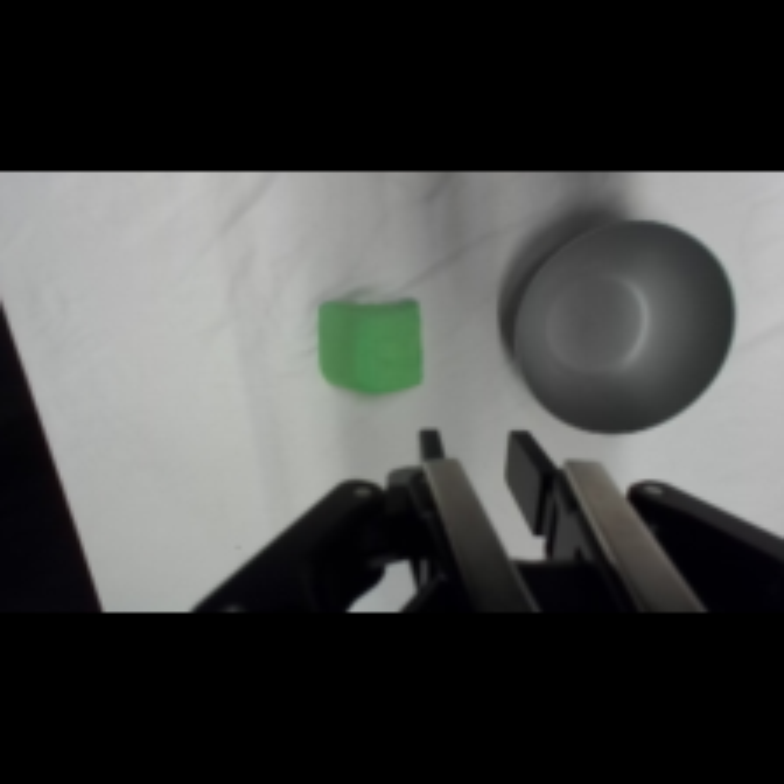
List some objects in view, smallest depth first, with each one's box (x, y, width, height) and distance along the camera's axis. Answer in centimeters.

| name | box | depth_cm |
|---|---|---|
| green block | [318, 301, 106, 95] | 37.8 |
| gray bowl | [514, 220, 221, 214] | 40.2 |

